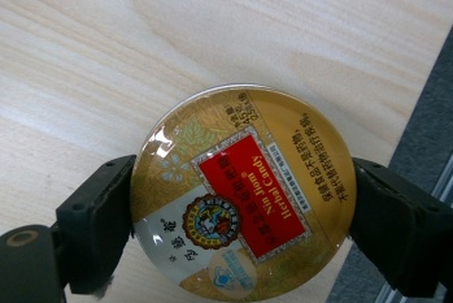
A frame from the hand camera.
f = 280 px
The width across the red label at pixel <238, 172> works out to 0.013 meters.
The 3D distance between the round candy tin at pixel <243, 191> and the red label at pixel <238, 172> comes to 0.005 meters.
